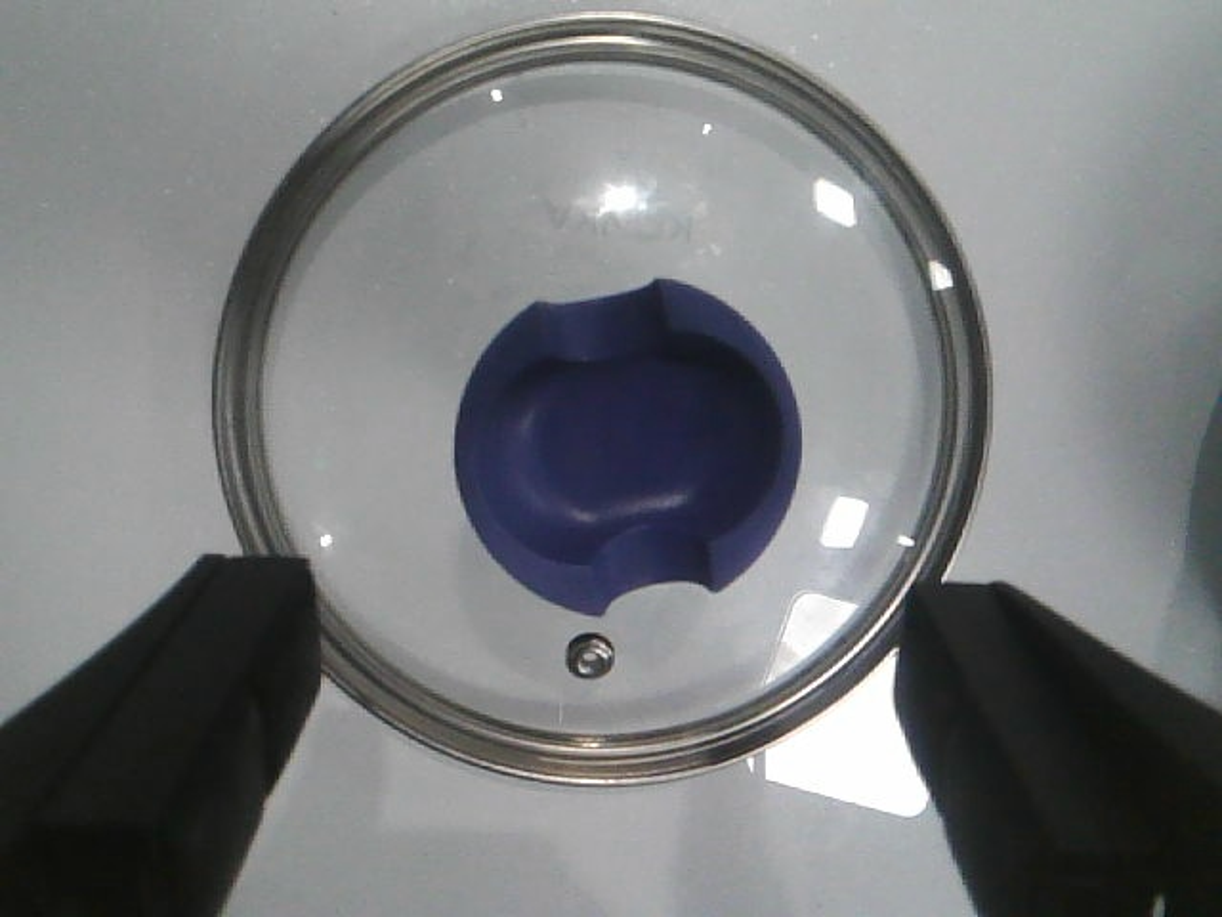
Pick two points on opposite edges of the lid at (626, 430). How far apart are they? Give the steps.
Physical size: about 17.9 cm
Endpoints: (389, 77), (815, 711)
Size in the image = sqrt((815 - 389)^2 + (711 - 77)^2) = 764 px
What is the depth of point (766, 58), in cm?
21.6
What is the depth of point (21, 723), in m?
0.07
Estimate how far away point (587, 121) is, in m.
0.22
